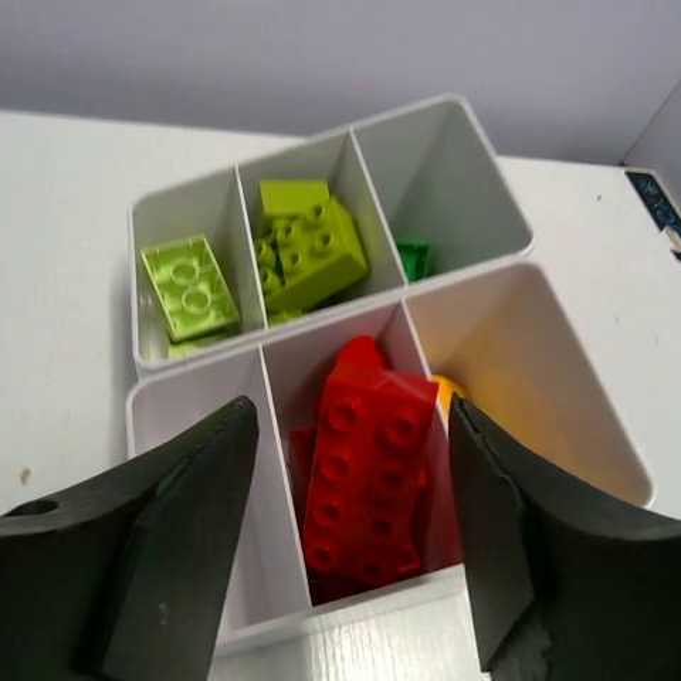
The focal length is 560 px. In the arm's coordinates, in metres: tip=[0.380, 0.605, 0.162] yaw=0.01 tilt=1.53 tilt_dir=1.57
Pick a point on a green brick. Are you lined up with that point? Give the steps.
Green brick: at (196, 301)
Going straight down, the gripper lands at: (346, 420)
Gap right in the image ≈ -0.057 m
Gap up in the image ≈ 0.103 m
Image right, in the arm's axes = (cos(yaw), sin(yaw)) = (cos(0.01), sin(0.01)) = (1.000, 0.010)
Image up, in the arm's axes = (-sin(yaw), cos(yaw)) = (-0.010, 1.000)
Move = gap right × image right + gap up × image up = -0.057 × (1.000, 0.010) + 0.103 × (-0.010, 1.000) = (-0.058, 0.102) m
New position = tip + move = (0.380, 0.605) + (-0.058, 0.102) = (0.322, 0.707) m
Distance to move = √((-0.058)² + 0.102²) = 0.117 m
Lined up (within 0.02 m)? 0.117 ≥ 0.02, so no
